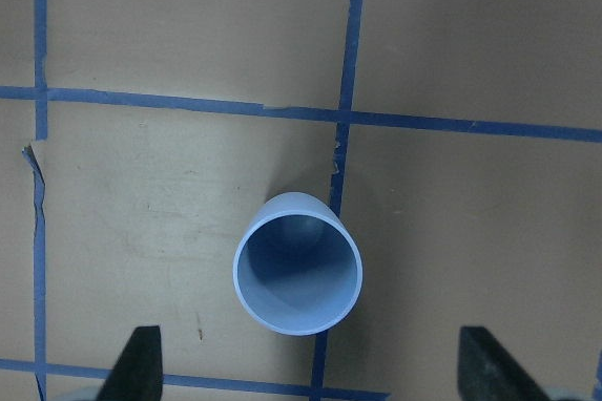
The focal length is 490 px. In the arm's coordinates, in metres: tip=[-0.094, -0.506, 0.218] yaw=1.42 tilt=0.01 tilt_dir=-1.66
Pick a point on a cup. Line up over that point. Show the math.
Cup: at (297, 261)
Going straight down, the gripper lands at: (290, 201)
Gap right in the image ≈ 0.005 m
Gap up in the image ≈ -0.048 m
Image right, in the arm's axes = (cos(yaw), sin(yaw)) = (cos(1.42), sin(1.42)) = (0.150, 0.989)
Image up, in the arm's axes = (-sin(yaw), cos(yaw)) = (-0.989, 0.150)
Move = gap right · image right + gap up · image up = 0.005 · (0.150, 0.989) + (-0.048) · (-0.989, 0.150) = (0.048, -0.002) m
New position = tip + move = (-0.094, -0.506) + (0.048, -0.002) = (-0.046, -0.508) m
Length of the move = √(0.048² + (-0.002)²) = 0.048 m
Already lined up (within 0.02 m)? 0.048 ≥ 0.02, so no
